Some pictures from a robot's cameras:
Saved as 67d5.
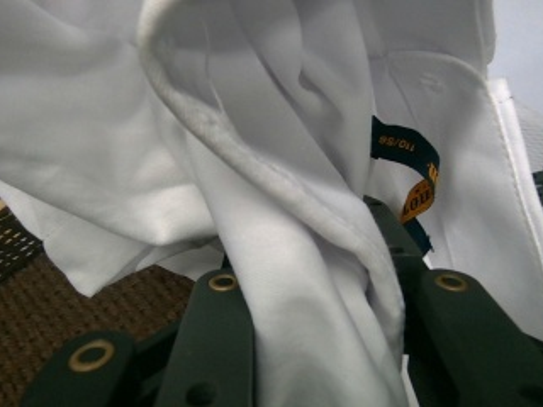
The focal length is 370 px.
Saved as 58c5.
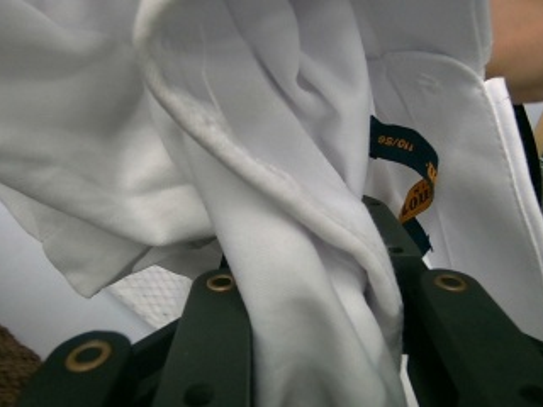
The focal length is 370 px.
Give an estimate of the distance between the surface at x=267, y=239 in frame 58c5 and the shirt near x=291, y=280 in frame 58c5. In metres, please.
Around 0.009m.
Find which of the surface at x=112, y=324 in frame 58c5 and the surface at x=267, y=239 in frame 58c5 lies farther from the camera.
The surface at x=112, y=324 in frame 58c5, by depth.
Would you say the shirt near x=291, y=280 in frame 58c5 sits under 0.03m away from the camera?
Nope.
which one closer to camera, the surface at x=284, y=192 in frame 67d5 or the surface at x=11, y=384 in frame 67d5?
The surface at x=284, y=192 in frame 67d5, by the look of it.
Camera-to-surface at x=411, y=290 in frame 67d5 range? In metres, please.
Its depth is about 0.079m.
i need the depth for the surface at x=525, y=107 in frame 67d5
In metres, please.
Maybe 0.354m.
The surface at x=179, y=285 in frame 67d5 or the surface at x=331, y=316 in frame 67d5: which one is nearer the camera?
Looks like the surface at x=331, y=316 in frame 67d5.
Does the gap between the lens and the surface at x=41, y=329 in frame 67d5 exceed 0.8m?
Nope.
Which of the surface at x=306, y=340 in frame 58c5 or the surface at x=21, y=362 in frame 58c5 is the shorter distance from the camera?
Pretty sure it's the surface at x=306, y=340 in frame 58c5.
